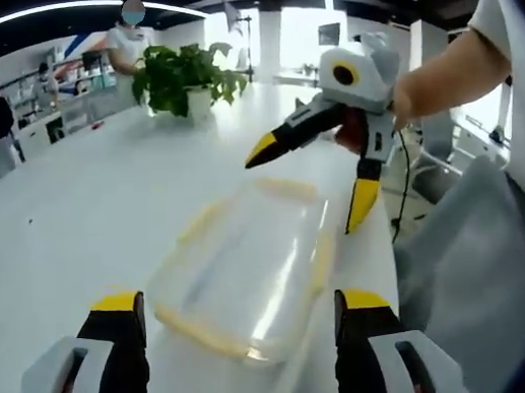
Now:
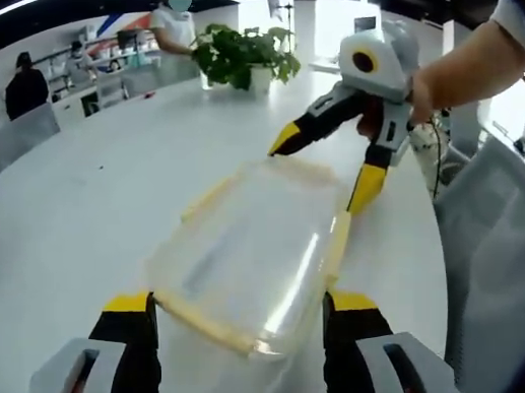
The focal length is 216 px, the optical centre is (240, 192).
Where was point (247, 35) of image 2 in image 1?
[186, 54]
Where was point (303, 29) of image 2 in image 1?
[268, 41]
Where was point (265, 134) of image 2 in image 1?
[187, 174]
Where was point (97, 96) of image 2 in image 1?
[62, 122]
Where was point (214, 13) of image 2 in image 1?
[180, 30]
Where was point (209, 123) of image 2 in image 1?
[135, 163]
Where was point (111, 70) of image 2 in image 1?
[77, 93]
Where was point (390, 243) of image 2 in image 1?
[315, 329]
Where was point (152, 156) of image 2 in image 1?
[71, 210]
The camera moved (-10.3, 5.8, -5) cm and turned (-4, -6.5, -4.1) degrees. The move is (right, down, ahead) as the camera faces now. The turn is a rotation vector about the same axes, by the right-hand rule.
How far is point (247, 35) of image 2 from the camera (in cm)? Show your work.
In image 1: (186, 54)
Lens distortion: too large to triangulate
Depth by eye ~ 59.0 cm
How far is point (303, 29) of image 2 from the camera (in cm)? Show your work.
In image 1: (268, 41)
Lens distortion: too large to triangulate
Depth by eye ~ 413.8 cm
